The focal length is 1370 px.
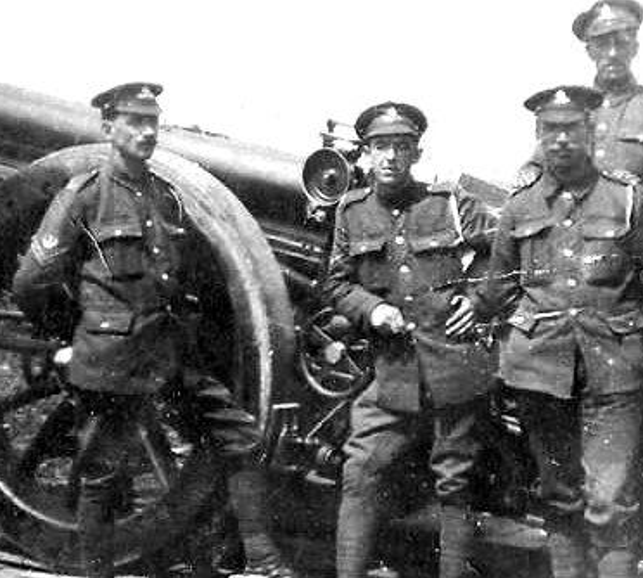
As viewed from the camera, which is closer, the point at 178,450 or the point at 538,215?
the point at 538,215

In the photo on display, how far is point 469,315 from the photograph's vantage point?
178 inches

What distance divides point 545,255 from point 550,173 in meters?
0.27

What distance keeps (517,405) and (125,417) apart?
130 centimetres

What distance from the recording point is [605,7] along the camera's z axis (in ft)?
15.8

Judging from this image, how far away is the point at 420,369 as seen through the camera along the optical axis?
14.7 feet

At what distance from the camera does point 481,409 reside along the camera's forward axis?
14.8ft

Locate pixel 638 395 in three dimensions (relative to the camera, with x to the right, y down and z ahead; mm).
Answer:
(982, 329, 4226)

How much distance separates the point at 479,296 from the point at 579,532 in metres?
0.82

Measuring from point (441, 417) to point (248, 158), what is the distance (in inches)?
58.2

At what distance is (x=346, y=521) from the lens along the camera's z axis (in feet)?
15.0

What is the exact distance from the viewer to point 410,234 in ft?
15.0

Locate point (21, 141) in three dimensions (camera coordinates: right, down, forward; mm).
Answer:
(-1296, -638, 5939)

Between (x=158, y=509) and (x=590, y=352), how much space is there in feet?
5.31

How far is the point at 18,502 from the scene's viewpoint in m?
5.09

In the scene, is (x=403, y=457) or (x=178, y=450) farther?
(x=178, y=450)

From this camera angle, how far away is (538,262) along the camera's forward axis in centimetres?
437

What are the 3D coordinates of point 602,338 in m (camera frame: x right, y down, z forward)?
(0.87, 0.15, 4.21)

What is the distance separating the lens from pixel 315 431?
16.3ft

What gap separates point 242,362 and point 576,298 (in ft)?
3.70
